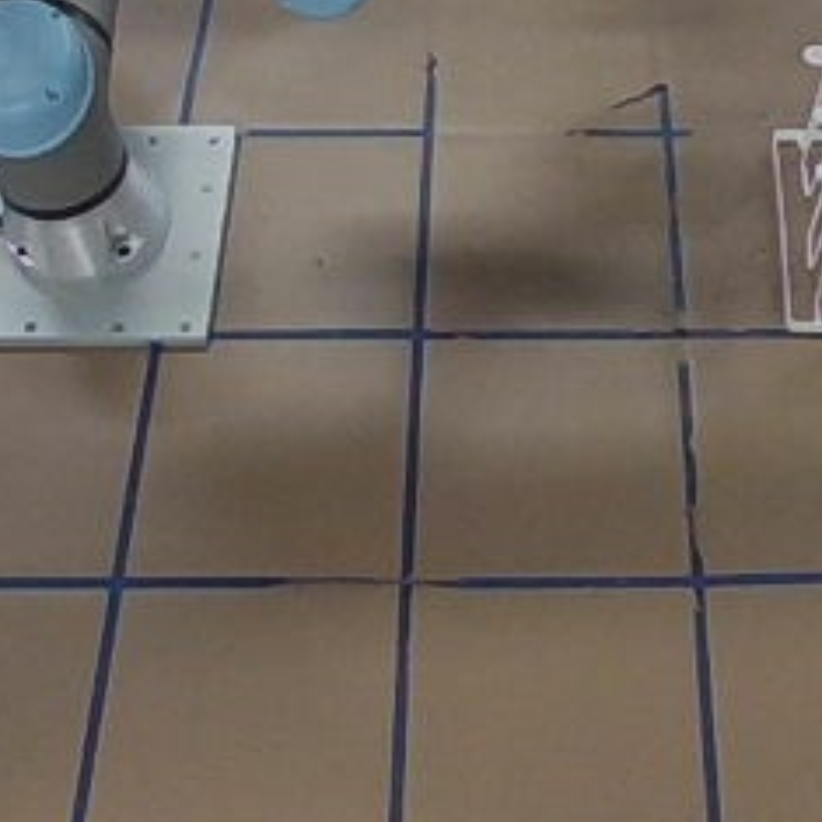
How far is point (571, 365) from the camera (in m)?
1.160
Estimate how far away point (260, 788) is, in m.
0.978
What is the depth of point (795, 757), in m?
0.984
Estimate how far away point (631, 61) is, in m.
1.343
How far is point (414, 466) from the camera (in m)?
1.113
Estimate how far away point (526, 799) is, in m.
0.972
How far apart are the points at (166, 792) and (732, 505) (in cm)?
50.5
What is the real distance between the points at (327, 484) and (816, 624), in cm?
42.4
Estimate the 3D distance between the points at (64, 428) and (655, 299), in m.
0.540
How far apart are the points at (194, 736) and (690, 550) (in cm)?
42.1
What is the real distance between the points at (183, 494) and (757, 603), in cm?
49.0
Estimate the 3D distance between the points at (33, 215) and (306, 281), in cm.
24.7
